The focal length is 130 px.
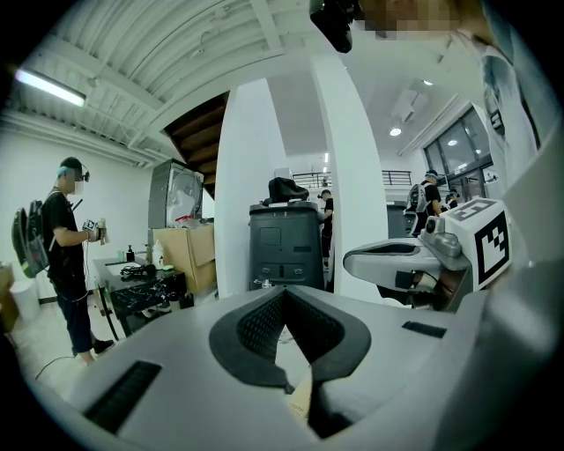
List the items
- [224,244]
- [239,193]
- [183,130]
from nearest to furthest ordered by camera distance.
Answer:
[224,244], [239,193], [183,130]

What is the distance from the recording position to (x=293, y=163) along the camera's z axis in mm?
5834

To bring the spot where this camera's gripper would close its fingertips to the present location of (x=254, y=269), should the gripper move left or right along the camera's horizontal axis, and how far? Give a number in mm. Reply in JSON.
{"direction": "left", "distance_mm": 232}

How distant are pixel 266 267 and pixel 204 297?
0.73m

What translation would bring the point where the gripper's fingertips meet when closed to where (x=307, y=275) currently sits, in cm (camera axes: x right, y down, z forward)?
(16.1, 31.8, 78.5)

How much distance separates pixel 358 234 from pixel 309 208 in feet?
1.47

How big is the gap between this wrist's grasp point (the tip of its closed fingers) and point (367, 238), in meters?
0.54

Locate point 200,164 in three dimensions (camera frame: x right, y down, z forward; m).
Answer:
(-1.575, -1.121, 2.178)

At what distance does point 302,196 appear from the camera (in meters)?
1.15

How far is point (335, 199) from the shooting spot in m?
0.63

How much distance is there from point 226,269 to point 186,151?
2.31m

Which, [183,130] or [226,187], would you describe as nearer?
[226,187]

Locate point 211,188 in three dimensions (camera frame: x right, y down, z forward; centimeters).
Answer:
(-152.9, -74.2, 257.4)

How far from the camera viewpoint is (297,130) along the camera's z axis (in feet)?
13.37

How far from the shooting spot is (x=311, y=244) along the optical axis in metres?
0.92

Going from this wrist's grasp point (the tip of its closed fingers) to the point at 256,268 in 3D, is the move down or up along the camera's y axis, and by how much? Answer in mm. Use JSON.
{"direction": "down", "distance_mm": 294}

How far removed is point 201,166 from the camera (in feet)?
7.13

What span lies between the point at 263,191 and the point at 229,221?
0.86 m

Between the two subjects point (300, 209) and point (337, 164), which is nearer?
point (337, 164)

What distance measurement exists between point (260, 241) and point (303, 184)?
527.0 centimetres

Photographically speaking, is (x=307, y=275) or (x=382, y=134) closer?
(x=307, y=275)

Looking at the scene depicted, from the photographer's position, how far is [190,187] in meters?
1.55

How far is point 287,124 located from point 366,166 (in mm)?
4384

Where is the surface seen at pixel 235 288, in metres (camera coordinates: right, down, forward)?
(-0.398, 0.552, 1.015)

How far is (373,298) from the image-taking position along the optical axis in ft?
1.63

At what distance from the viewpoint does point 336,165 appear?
0.56m

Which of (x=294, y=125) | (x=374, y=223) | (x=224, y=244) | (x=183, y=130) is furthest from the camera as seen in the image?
(x=294, y=125)
